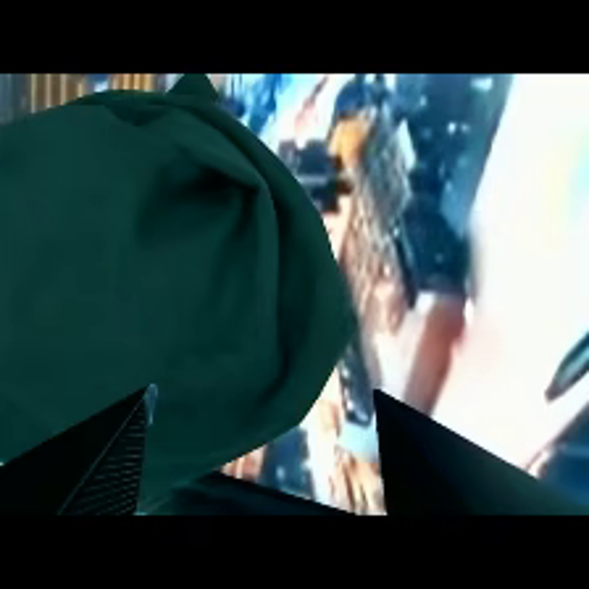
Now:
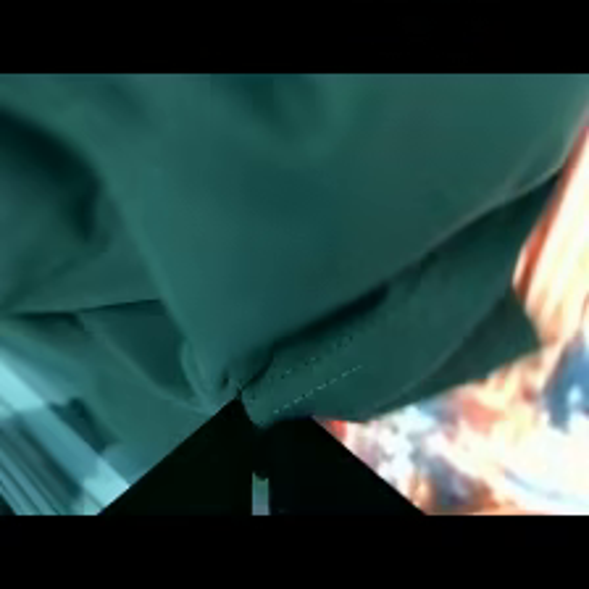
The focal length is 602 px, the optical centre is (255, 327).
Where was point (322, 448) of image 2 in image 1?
on the gripper
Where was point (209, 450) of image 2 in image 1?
on the gripper
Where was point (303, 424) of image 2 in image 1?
on the gripper
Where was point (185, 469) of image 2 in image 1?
on the gripper
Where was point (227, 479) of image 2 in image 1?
on the gripper
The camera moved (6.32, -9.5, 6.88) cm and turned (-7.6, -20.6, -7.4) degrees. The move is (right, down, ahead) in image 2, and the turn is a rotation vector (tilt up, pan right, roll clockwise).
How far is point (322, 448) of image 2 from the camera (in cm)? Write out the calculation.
In image 1: it moves with the camera, so can't triangulate
Depth by eye ~ 15.0 cm
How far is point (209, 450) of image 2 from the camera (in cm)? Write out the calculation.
In image 1: it moves with the camera, so can't triangulate
Depth by eye ~ 14.7 cm
